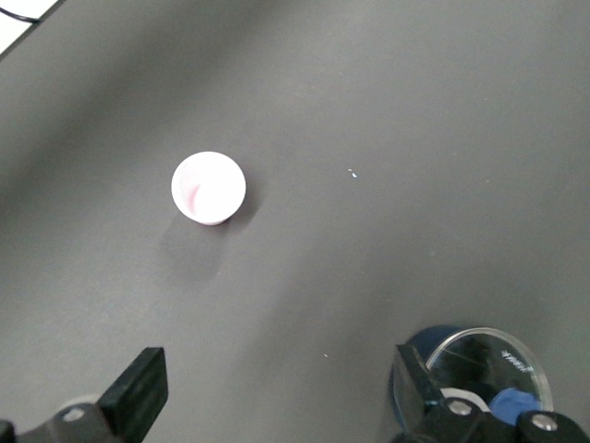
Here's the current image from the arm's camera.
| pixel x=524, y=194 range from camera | 0.58 metres |
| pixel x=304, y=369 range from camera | 0.48 metres |
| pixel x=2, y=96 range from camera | 0.47 metres |
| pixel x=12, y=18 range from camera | 0.49 metres |
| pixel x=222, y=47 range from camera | 0.53 metres |
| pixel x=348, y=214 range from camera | 0.53 metres |
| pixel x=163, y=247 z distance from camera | 0.47 metres |
